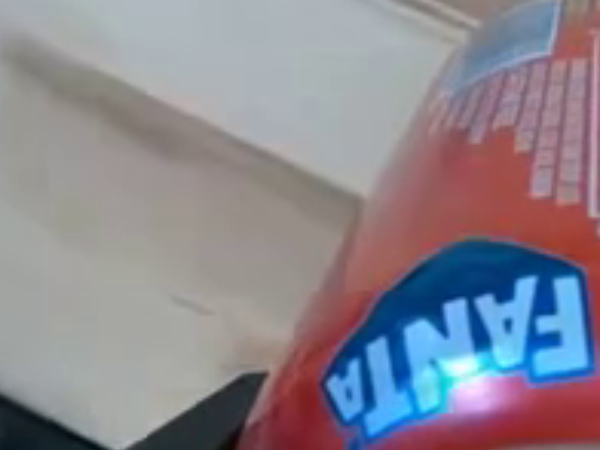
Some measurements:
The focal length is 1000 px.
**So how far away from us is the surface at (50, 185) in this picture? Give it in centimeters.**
about 24.7 centimeters

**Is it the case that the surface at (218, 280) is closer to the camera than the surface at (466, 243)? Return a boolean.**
false

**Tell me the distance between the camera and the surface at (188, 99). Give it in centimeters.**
about 22.3 centimeters

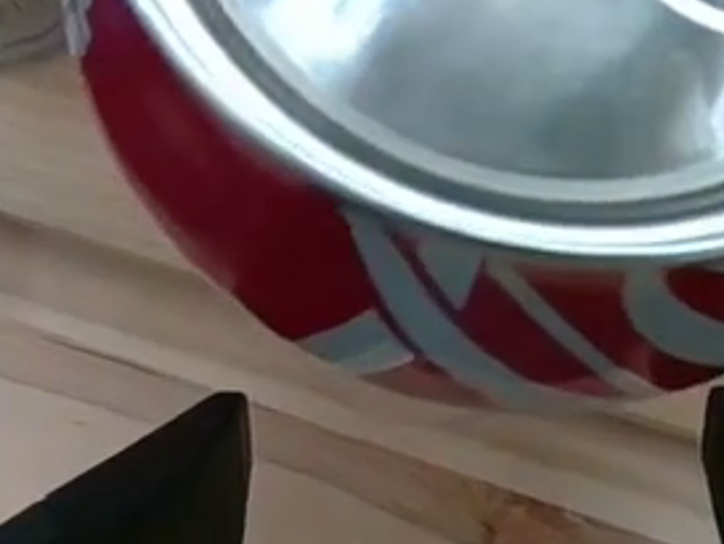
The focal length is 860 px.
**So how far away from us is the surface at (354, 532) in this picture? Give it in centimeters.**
about 20.0 centimeters

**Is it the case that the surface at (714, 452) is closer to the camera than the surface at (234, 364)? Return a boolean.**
true

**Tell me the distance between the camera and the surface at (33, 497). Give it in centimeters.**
about 20.3 centimeters

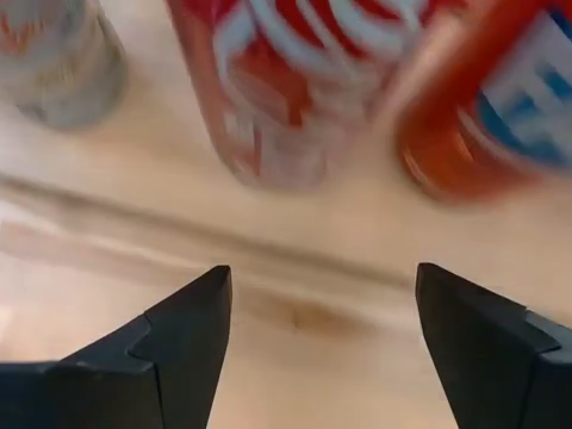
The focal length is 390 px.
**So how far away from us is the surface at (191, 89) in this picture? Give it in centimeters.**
about 18.2 centimeters

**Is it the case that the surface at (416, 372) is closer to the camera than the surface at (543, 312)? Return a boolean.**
false

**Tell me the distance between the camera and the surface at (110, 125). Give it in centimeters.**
about 17.7 centimeters

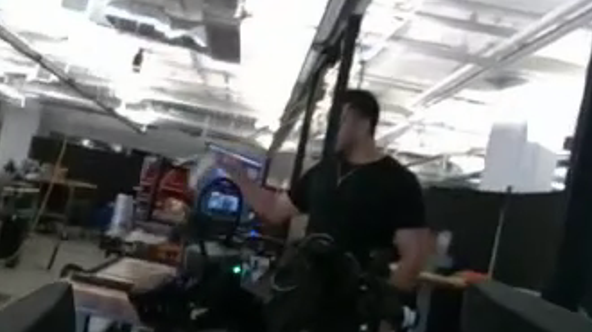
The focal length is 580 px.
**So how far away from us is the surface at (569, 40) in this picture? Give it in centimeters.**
about 410.3 centimeters

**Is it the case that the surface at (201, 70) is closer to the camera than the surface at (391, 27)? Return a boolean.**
false

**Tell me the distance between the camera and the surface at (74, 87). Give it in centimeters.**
about 503.2 centimeters

